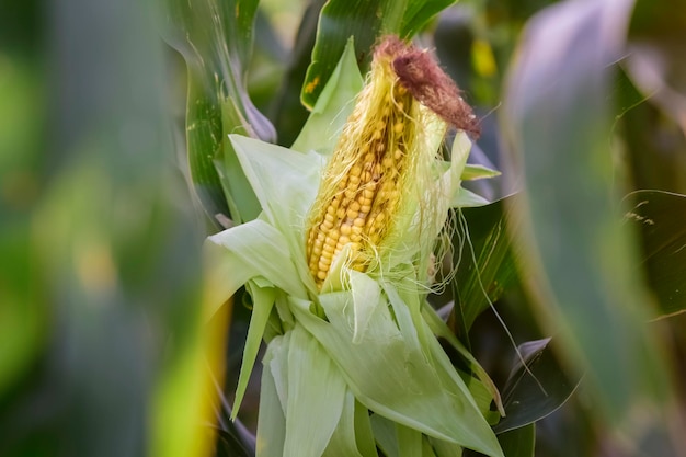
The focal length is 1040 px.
[request] What's the distance to the green corn leaf at column 253, row 336 from the camera position?
[reply] Depth: 57.5 centimetres.
[request] Along the viewing direction, how far away is the corn cob at column 378, row 157?
[reply] The corn cob at column 378, row 157 sits about 59.6 centimetres away.
[request] Depth reading at the green husk leaf at column 283, row 191?
[reply] Roughly 62.3 centimetres from the viewpoint.
[request] Estimate how far from the lens the spot at column 594, row 110 is.
[reply] Around 36.2 centimetres.
[request] Find the real distance, not the image one, between the green corn leaf at column 253, row 336 and the green husk leaf at column 283, row 191.
[reply] Estimated: 9.6 centimetres.
[request] How far does the camera sit from the spot at column 65, row 173?
[reply] Roughly 33.3 centimetres from the viewpoint.
[request] camera to the spot at column 602, row 252 distance pls
[reply] Approximately 34.7 centimetres.
